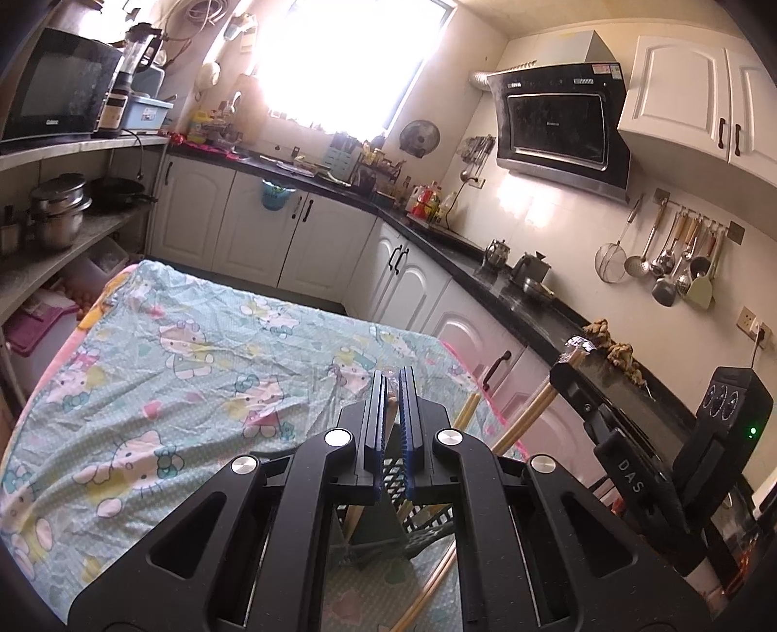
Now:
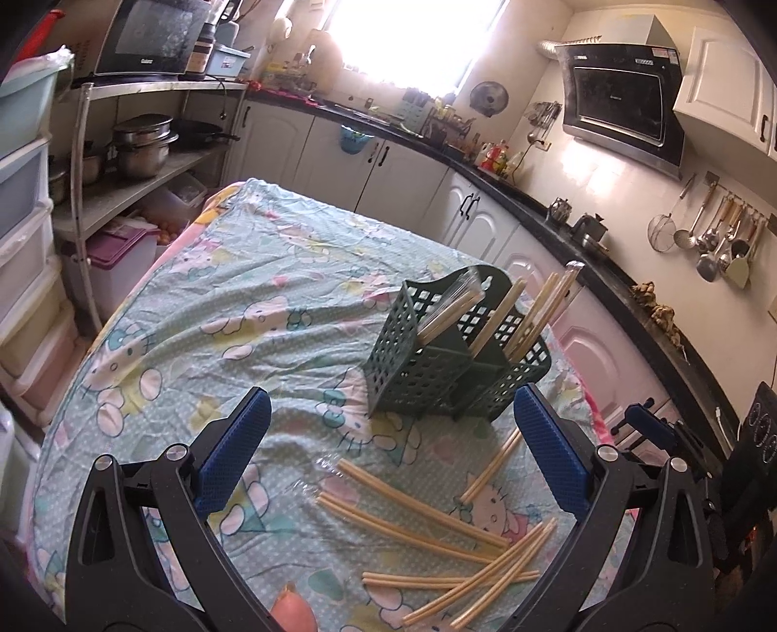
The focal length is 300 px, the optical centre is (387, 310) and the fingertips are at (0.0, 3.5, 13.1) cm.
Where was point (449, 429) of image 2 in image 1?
[353, 580]
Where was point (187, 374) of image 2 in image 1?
[70, 528]
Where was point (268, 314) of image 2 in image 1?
[136, 460]
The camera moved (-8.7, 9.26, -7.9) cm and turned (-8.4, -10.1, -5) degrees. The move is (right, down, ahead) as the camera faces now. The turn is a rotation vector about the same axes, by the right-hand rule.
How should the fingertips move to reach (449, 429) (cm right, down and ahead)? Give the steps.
Same point in image 1: (353, 580)
Lens distortion: too large to triangulate
Depth: about 32.1 cm
Right of the camera: about 7.1 cm
Down from the camera: about 13.7 cm
From the fingertips = (right, down, depth) - fingertips = (7.1, 13.7, 32.1) - (0.0, 3.5, 13.1) = (7.1, 10.2, 19.0) cm
Would closing now pinch that exact spot? no
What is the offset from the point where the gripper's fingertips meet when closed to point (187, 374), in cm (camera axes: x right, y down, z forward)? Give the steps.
Same point in image 1: (70, 528)
Lens distortion: too large to triangulate
Depth: about 23.5 cm
Right of the camera: about -19.2 cm
Down from the camera: about 6.1 cm
From the fingertips = (right, down, depth) - fingertips = (-19.2, 6.1, 23.5) - (0.0, 3.5, 13.1) = (-19.2, 2.6, 10.4) cm
Would closing now pinch that exact spot? no
